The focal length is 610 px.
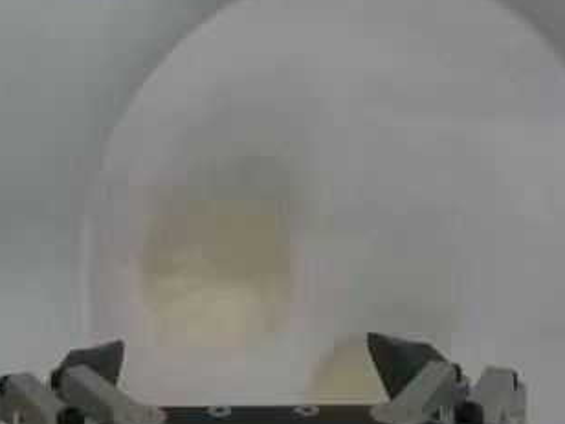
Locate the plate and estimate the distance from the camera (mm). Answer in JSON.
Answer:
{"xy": [400, 138], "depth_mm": 347}

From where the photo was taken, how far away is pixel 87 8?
0.980 ft

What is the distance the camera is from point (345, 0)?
0.32m

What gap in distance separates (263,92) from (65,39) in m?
0.10

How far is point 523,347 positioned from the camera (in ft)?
1.24

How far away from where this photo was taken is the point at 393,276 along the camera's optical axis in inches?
13.95

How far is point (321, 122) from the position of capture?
13.08 inches

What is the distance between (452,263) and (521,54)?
12.3cm

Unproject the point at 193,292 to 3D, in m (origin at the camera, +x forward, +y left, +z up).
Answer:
(0.317, 0.048, -0.043)

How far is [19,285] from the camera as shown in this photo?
0.979 feet

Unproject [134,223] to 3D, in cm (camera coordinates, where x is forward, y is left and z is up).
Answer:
(30.0, 7.5, -0.6)

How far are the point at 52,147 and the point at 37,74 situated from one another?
0.04 meters

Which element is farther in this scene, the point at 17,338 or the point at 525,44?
the point at 525,44

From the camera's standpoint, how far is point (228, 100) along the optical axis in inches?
12.26

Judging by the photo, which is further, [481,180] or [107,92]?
[481,180]

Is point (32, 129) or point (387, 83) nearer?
point (32, 129)

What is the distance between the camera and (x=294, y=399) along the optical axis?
34.4 centimetres

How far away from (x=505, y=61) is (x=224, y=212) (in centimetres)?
17.7
